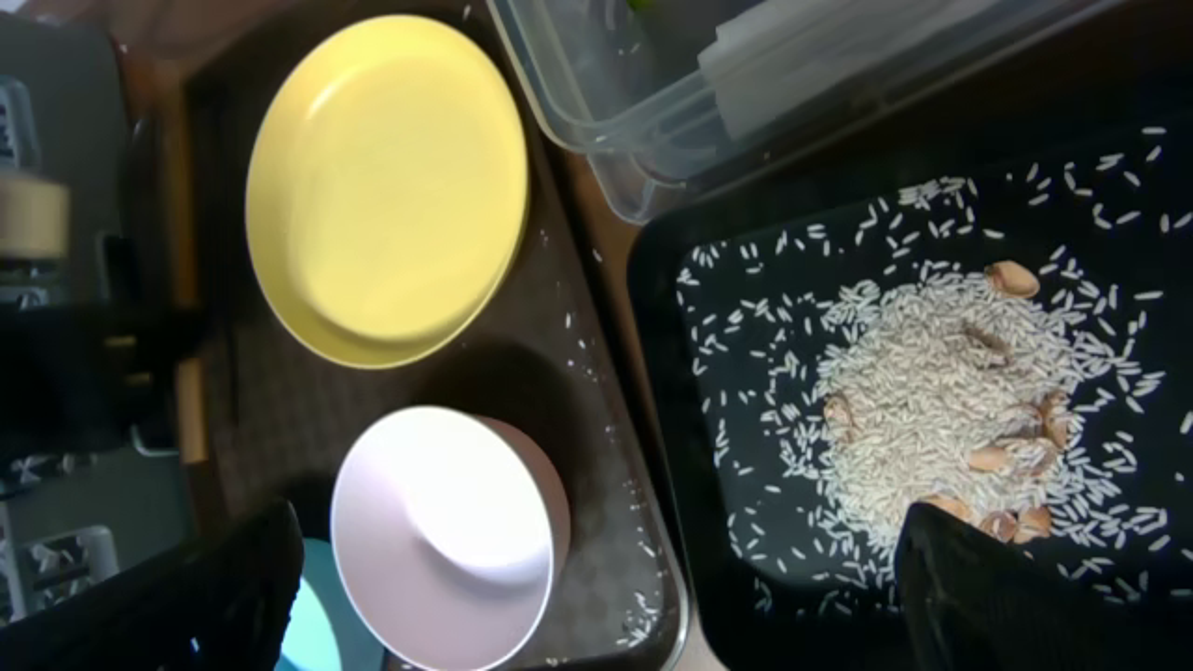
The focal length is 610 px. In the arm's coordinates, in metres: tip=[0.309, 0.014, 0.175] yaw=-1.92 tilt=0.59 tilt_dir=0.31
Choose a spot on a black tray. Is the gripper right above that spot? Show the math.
Black tray: at (776, 636)
Going straight down, the gripper lands at: (750, 423)
Offset right in the image ≈ 0.012 m
Offset up in the image ≈ -0.088 m
Image right, in the arm's axes = (cos(yaw), sin(yaw)) = (cos(-1.92), sin(-1.92)) = (-0.342, -0.940)
Image up, in the arm's axes = (-sin(yaw), cos(yaw)) = (0.940, -0.342)
Move = offset right × image right + offset up × image up = 0.012 × (-0.342, -0.940) + (-0.088) × (0.940, -0.342) = (-0.087, 0.019) m
Target = tip + move = (0.309, 0.014) + (-0.087, 0.019) = (0.222, 0.033) m
Length of the move = √((-0.087)² + 0.019²) = 0.089 m
Lined up (within 0.02 m)? 0.089 ≥ 0.02, so no
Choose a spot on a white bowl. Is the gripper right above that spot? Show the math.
White bowl: at (450, 500)
Going straight down, the gripper lands at: (750, 423)
Offset right in the image ≈ -0.150 m
Offset up in the image ≈ -0.046 m
Image right, in the arm's axes = (cos(yaw), sin(yaw)) = (cos(-1.92), sin(-1.92)) = (-0.342, -0.940)
Image up, in the arm's axes = (-sin(yaw), cos(yaw)) = (0.940, -0.342)
Move = offset right × image right + offset up × image up = -0.150 × (-0.342, -0.940) + (-0.046) × (0.940, -0.342) = (0.008, 0.157) m
Target = tip + move = (0.309, 0.014) + (0.008, 0.157) = (0.317, 0.171) m
Length of the move = √(0.008² + 0.157²) = 0.157 m
Lined up (within 0.02 m)? 0.157 ≥ 0.02, so no
